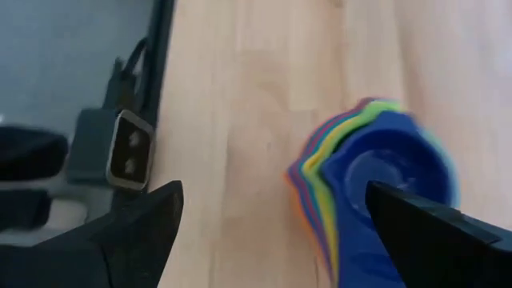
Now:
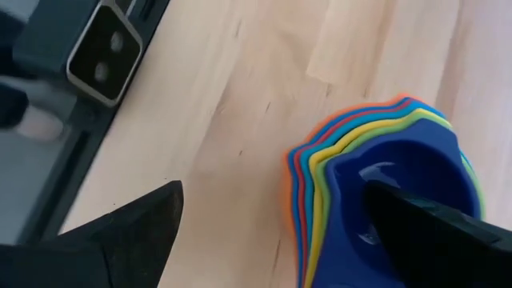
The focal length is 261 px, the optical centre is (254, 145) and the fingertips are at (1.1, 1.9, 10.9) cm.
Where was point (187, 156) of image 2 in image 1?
[215, 207]
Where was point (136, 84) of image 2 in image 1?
[156, 164]
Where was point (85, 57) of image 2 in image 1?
[117, 159]
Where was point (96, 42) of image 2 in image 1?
[121, 145]
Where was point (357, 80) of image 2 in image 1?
[333, 100]
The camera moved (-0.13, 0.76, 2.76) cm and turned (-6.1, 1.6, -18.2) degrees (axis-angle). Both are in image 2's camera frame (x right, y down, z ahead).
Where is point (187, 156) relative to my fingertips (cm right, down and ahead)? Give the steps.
Match in image 1: (215, 207)
Lens distortion: small
Without the rotation = (215, 207) rotated by (6.1, -1.6, 18.2) degrees = (195, 163)
Disparity in x = 195 - 187 = 8 px, too small to triangulate
Depth by eye ~ 16.1 cm
Right of the camera = (x - centre x) * depth / focal length = (187 - 254) * 16.1 / 261 = -4.1 cm
Down from the camera = (y - centre y) * depth / focal length = (156 - 145) * 16.1 / 261 = 0.7 cm
From the fingertips = (right, down, depth) - fingertips = (-4.1, 0.7, 16.1) - (1.1, 1.9, 10.9) = (-5.2, -1.2, 5.2) cm
Between the fingers? no
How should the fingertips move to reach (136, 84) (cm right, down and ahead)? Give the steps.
Match in image 1: (156, 164)
Lens distortion: small
Without the rotation = (156, 164) rotated by (6.1, -1.6, 18.2) degrees = (151, 103)
Disparity in y = 103 - 84 = 19 px
Pixels from centre = 103 - 145 = -42 px
Depth = (focal length * move down - pixels from centre * move ahead) / disparity = (261 * 0.76 - (-42) * 2.76) / 19 = (198.36 - (-115.92)) / 19 = 314.28 / 19 = 16.5 cm
Right of the camera = (x - centre x) * depth / focal length = (136 - 254) * 16.5 / 261 = -7.5 cm
Down from the camera = (y - centre y) * depth / focal length = (84 - 145) * 16.5 / 261 = -3.9 cm
From the fingertips = (right, down, depth) - fingertips = (-7.5, -3.9, 16.5) - (1.1, 1.9, 10.9) = (-8.6, -5.8, 5.6) cm
Between the fingers? no
